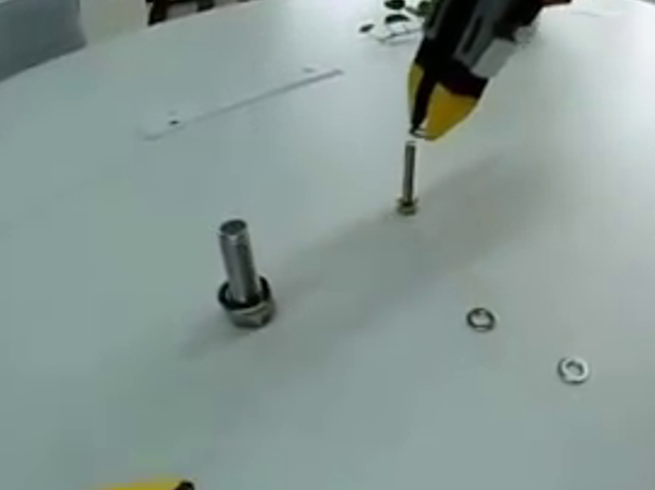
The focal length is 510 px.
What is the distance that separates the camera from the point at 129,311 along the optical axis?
33.5cm

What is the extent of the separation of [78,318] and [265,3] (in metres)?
1.079

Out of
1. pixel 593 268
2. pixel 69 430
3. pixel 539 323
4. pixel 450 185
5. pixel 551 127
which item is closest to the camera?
pixel 69 430

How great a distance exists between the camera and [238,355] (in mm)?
301

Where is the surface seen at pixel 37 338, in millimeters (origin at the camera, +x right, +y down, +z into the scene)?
(-209, 62, 318)

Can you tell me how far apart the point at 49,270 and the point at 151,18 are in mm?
2771

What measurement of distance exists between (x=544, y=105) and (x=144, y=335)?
21.58 inches

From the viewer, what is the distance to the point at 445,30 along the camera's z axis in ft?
1.103

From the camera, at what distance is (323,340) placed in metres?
0.307

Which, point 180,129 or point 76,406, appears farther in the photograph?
point 180,129

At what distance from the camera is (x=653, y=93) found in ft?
2.237

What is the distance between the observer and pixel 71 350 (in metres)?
0.309

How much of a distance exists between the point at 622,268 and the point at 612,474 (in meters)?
0.183

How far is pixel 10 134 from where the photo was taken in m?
0.626

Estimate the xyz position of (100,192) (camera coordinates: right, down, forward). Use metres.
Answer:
(-0.224, -0.051, 0.467)

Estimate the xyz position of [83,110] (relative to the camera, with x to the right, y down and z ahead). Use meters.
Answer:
(-0.357, -0.191, 0.663)

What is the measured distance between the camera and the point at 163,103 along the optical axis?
0.644 metres

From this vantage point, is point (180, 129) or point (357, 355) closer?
point (357, 355)

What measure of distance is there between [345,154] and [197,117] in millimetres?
211

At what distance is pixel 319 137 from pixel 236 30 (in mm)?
558

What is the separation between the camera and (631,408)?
0.245 m

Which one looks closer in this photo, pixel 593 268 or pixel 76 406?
pixel 76 406

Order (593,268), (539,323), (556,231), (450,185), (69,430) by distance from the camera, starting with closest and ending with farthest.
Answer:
(69,430), (539,323), (593,268), (556,231), (450,185)
